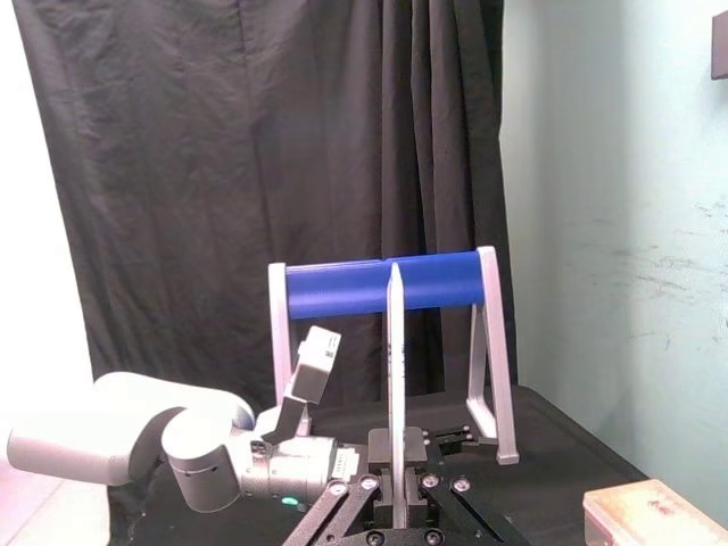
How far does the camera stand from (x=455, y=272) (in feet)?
1.931

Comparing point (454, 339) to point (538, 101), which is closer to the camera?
point (454, 339)

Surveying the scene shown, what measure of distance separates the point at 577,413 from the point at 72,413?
1.117 meters

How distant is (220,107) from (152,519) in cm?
106.6

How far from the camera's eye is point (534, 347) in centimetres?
131.9

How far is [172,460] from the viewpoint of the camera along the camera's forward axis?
0.376 metres

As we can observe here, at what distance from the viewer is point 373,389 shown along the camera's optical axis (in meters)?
1.214

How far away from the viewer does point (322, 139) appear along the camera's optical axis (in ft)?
3.975

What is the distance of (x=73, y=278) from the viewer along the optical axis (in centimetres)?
139.6

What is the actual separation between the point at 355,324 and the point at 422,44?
2.241ft

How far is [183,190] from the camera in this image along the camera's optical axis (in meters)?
1.308

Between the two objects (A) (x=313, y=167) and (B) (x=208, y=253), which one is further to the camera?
(B) (x=208, y=253)

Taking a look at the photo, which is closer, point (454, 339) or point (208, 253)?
point (454, 339)

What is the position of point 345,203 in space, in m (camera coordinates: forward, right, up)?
(1.213, -0.063, 0.209)

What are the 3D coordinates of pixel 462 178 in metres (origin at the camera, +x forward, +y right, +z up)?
(0.899, 0.189, 0.206)

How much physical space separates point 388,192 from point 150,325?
86.7 cm

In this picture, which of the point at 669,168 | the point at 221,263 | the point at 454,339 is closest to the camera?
the point at 669,168

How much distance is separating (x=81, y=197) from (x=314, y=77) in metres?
0.820

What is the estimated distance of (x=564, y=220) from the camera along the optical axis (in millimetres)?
1094

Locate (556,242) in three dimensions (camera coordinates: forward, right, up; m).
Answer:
(1.139, 0.480, 0.096)

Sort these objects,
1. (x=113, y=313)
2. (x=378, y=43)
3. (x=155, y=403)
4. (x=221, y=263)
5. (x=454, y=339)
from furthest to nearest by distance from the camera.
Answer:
(x=113, y=313) > (x=221, y=263) > (x=378, y=43) > (x=454, y=339) > (x=155, y=403)

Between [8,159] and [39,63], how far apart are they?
0.308 m

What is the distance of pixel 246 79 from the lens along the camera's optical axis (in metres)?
1.224
